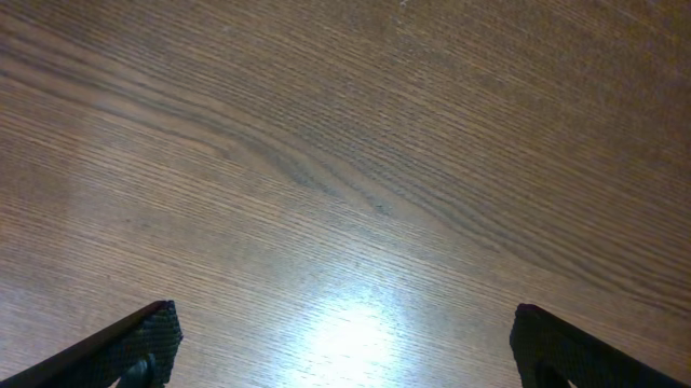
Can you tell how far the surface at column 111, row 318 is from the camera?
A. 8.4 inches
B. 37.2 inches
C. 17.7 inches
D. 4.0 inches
A
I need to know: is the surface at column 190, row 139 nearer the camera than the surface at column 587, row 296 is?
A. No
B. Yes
B
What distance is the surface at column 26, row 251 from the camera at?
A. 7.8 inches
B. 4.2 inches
A
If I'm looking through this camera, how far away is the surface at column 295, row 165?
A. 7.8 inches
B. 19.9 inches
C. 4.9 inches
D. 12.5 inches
A
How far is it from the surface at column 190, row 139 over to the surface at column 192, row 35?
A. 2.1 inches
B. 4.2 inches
A
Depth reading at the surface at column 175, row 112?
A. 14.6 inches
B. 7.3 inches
B
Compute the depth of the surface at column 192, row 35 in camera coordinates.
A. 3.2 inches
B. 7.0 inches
B
